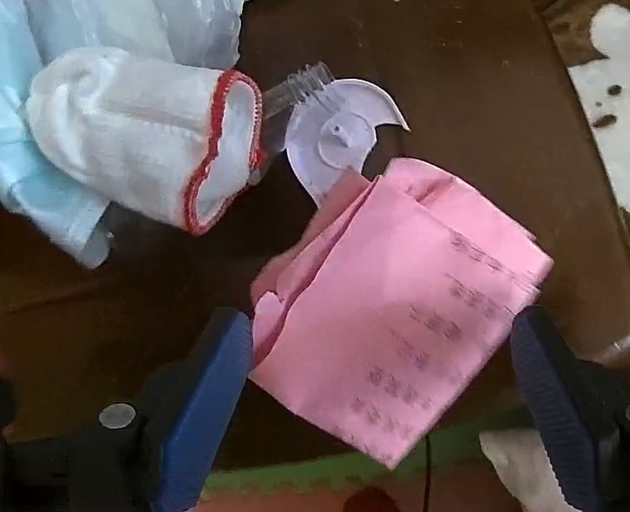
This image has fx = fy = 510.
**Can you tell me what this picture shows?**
A gripper with two blue-padded jaws is held over a dark brown surface with a folded pink paper, a white knitted item with red edging, a curved white plastic piece and some clear and light blue plastic.

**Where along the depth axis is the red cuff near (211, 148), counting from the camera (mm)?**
127 mm

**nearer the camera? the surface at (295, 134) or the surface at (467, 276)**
the surface at (467, 276)

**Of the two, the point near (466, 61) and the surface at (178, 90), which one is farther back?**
the point near (466, 61)

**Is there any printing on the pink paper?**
Yes, there are rows of dark printed marks on it.

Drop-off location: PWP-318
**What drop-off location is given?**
The drop-off location is PWP-318.

